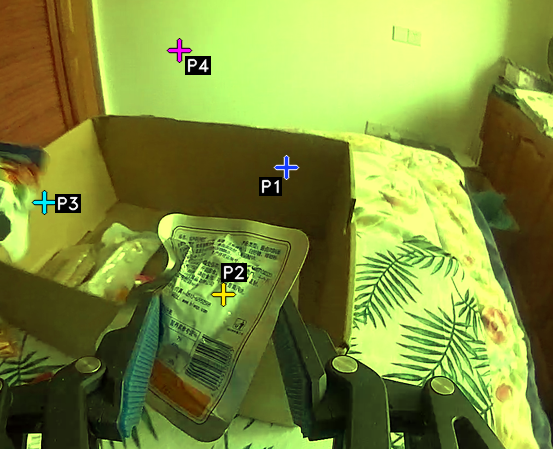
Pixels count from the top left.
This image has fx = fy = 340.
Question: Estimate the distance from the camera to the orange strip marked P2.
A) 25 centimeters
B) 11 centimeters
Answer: B)

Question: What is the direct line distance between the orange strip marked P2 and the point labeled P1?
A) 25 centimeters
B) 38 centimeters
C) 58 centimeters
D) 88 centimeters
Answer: A)

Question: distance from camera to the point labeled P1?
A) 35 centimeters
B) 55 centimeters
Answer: A)

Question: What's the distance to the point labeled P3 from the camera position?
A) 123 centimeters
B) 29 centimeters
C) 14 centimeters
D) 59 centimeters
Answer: B)

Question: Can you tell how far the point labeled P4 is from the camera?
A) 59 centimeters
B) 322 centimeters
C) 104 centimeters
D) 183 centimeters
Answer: D)

